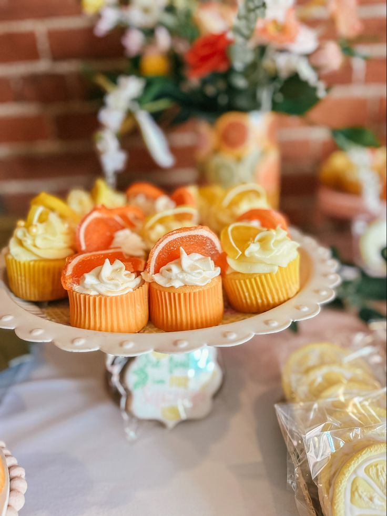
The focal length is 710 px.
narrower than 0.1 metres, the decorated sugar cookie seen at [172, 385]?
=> yes
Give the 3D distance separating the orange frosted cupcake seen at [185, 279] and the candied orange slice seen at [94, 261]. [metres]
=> around 0.058 metres
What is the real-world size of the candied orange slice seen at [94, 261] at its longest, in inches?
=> around 1.9 inches
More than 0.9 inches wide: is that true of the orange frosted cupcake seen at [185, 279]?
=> yes
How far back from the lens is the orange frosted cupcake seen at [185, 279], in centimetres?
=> around 41.8 centimetres
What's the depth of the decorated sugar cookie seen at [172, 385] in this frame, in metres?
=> around 0.465 metres
